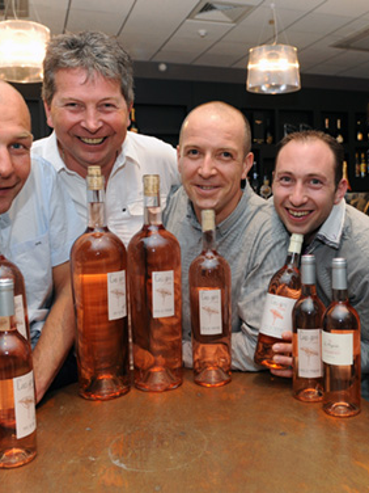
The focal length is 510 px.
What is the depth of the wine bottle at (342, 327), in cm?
115.0
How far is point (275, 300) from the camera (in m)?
1.304
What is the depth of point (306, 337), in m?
1.207
